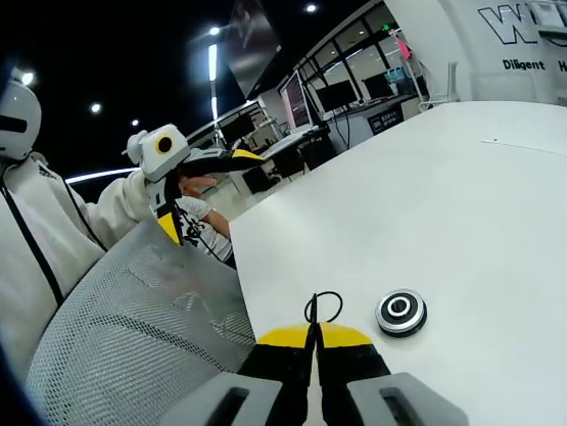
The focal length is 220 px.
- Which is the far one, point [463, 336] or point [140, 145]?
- Point [140, 145]
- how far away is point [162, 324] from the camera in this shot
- Approx. 17.5 cm
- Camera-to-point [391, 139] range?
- Approx. 60.3 cm
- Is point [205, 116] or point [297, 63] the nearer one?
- Point [297, 63]
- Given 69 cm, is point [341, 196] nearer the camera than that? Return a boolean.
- True
